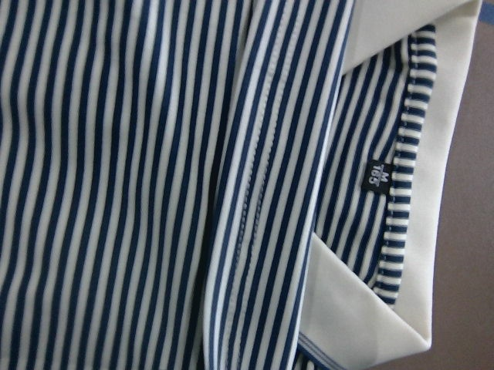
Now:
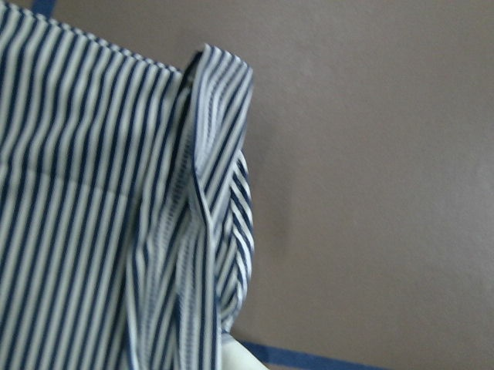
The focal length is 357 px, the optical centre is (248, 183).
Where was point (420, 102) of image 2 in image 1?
out of view
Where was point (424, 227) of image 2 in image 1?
out of view
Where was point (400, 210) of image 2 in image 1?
out of view
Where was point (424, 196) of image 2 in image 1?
out of view
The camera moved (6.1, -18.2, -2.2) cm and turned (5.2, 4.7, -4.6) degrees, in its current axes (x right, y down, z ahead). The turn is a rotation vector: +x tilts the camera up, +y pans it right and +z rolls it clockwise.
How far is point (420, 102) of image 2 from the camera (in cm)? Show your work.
In image 1: out of view, so can't triangulate
Depth: about 24.4 cm
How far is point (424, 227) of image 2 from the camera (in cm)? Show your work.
In image 1: out of view, so can't triangulate
Depth: about 24.1 cm
